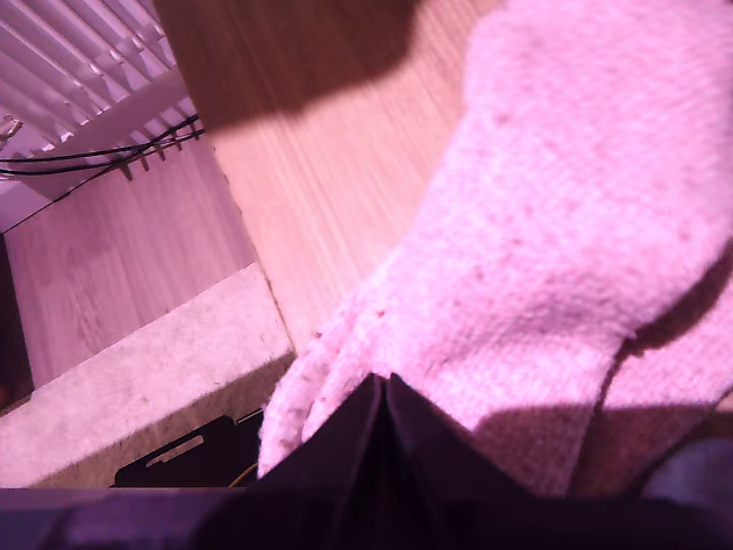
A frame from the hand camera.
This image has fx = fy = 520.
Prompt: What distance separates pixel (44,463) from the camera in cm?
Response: 104.9

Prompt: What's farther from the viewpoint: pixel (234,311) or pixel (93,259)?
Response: pixel (93,259)

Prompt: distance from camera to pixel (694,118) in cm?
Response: 11.8

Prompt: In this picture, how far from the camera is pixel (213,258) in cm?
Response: 108.4

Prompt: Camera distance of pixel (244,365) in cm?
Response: 97.9

